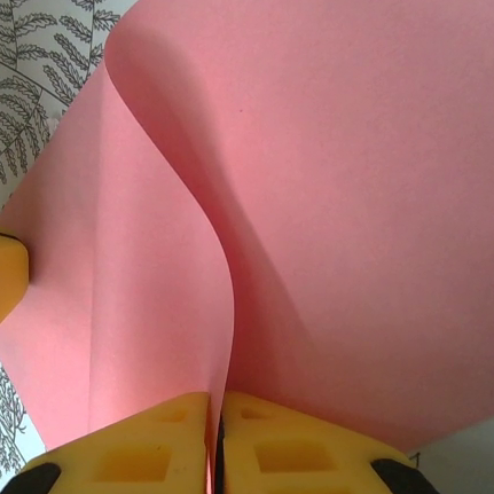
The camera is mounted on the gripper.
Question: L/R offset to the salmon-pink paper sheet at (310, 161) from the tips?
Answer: 0.016 m right

